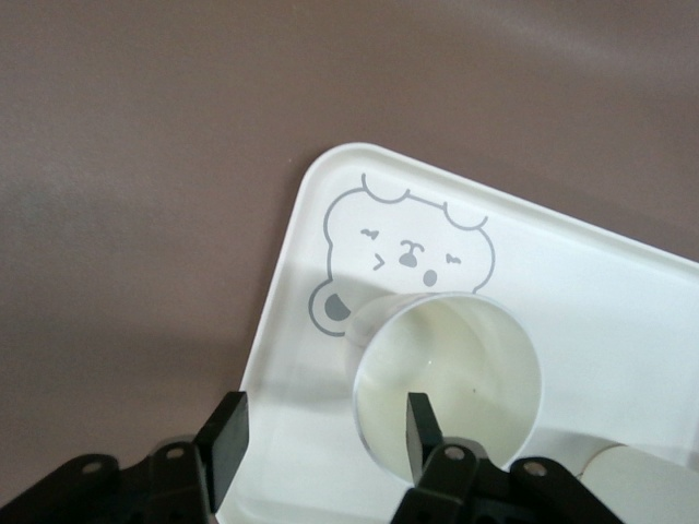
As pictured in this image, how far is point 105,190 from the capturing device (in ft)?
0.689

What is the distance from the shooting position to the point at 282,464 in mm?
225

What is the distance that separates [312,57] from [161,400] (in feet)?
0.650

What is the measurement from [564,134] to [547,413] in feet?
0.562

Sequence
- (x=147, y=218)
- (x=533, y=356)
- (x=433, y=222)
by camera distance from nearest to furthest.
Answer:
1. (x=533, y=356)
2. (x=147, y=218)
3. (x=433, y=222)

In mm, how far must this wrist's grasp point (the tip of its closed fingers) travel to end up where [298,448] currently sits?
74

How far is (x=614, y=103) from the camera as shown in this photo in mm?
262

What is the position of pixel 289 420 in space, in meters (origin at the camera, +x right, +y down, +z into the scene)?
(-0.034, 0.082, 0.226)

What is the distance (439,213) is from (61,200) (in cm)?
19.5

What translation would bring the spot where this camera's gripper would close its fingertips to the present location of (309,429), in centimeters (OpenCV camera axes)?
(-1.3, 2.6, 6.4)

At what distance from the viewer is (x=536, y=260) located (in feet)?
0.829

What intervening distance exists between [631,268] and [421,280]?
142 mm

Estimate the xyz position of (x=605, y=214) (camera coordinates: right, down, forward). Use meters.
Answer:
(0.159, -0.033, 0.264)

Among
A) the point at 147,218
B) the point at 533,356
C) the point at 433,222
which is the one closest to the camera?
the point at 533,356

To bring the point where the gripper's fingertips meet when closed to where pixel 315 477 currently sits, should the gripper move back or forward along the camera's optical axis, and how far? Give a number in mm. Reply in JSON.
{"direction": "forward", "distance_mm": 65}

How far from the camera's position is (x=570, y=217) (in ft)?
0.817

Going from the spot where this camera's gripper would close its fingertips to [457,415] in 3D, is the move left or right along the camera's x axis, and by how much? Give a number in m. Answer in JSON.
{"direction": "right", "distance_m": 0.061}

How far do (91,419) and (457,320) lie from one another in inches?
7.60

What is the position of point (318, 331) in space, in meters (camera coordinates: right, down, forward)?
(-0.019, 0.035, 0.227)

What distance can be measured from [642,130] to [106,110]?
1.025 ft

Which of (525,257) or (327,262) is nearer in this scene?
(327,262)

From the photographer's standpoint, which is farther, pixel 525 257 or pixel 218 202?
pixel 525 257

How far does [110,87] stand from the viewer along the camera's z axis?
0.685ft

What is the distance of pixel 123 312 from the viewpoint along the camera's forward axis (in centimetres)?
21.4

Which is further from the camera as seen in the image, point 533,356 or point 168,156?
point 168,156

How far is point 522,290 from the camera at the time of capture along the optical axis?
25.2cm

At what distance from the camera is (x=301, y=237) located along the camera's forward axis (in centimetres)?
22.4
